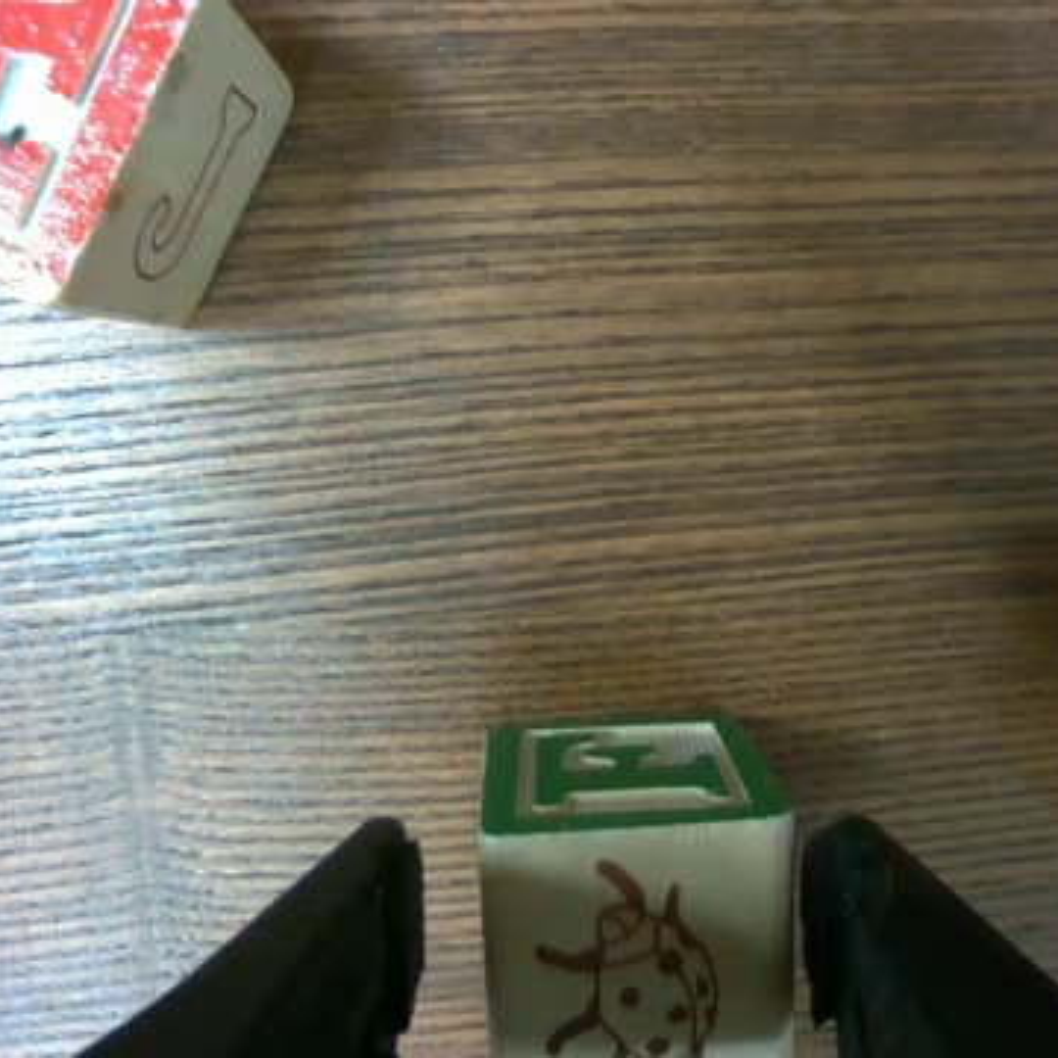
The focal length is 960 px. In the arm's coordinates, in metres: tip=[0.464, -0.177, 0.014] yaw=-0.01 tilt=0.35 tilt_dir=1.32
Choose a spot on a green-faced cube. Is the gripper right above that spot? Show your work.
Green-faced cube: at (636, 809)
Spot straight below the gripper: (620, 869)
Gap right in the picture ≈ 0.001 m
Gap up in the picture ≈ 0.009 m
Picture right, in the arm's axes = (cos(yaw), sin(yaw)) = (cos(-0.01), sin(-0.01)) = (1.000, -0.010)
Picture up, in the arm's axes = (-sin(yaw), cos(yaw)) = (0.010, 1.000)
Move = gap right · picture right + gap up · picture up = 0.001 · (1.000, -0.010) + 0.009 · (0.010, 1.000) = (0.001, 0.009) m
New position = tip + move = (0.464, -0.177) + (0.001, 0.009) = (0.465, -0.168) m
Distance to move = √(0.001² + 0.009²) = 0.009 m
Lined up (within 0.02 m)? 0.009 < 0.02, so yes
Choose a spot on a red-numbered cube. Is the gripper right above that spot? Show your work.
Red-numbered cube: at (48, 130)
Spot straight below the gripper: (620, 869)
Gap right in the picture ≈ -0.047 m
Gap up in the picture ≈ 0.067 m
Picture right, in the arm's axes = (cos(yaw), sin(yaw)) = (cos(-0.01), sin(-0.01)) = (1.000, -0.010)
Picture up, in the arm's axes = (-sin(yaw), cos(yaw)) = (0.010, 1.000)
Move = gap right · picture right + gap up · picture up = -0.047 · (1.000, -0.010) + 0.067 · (0.010, 1.000) = (-0.046, 0.067) m
New position = tip + move = (0.464, -0.177) + (-0.046, 0.067) = (0.418, -0.110) m
Distance to move = √((-0.046)² + 0.067²) = 0.081 m
Lined up (within 0.02 m)? 0.081 ≥ 0.02, so no
